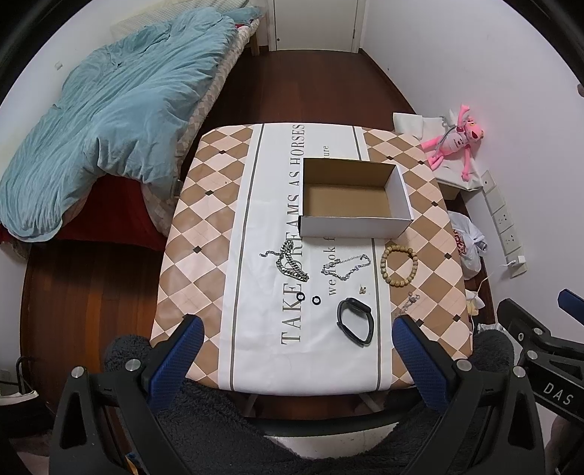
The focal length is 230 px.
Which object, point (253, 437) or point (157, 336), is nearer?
point (253, 437)

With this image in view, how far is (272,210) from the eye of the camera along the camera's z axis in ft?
1.35

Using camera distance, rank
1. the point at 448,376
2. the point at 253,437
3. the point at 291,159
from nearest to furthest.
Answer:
1. the point at 448,376
2. the point at 253,437
3. the point at 291,159

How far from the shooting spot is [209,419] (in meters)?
0.23

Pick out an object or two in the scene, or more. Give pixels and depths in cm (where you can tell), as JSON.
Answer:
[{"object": "thin chain", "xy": [345, 266]}, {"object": "cardboard box", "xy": [355, 199], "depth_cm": 41.8}, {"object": "thick chain", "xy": [291, 263]}, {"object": "bead bracelet", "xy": [399, 265]}, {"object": "table", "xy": [205, 227], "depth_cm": 39.8}]

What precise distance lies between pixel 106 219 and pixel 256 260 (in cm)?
54.4

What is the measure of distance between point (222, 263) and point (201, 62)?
702 millimetres

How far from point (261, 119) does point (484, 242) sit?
50.07 inches

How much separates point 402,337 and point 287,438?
0.34 m

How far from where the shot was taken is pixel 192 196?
43.0 cm

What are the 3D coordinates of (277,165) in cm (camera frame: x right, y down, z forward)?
(-3.1, -14.8, 45.9)

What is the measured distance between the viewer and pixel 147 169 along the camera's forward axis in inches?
15.78

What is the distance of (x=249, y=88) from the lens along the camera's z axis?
1391 mm

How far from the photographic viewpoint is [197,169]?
0.46m

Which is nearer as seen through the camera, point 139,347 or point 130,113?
point 139,347

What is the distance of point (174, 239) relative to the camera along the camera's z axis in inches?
15.30

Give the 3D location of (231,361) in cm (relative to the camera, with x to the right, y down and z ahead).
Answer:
(-9.3, 18.6, 30.0)

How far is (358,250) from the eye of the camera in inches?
14.83
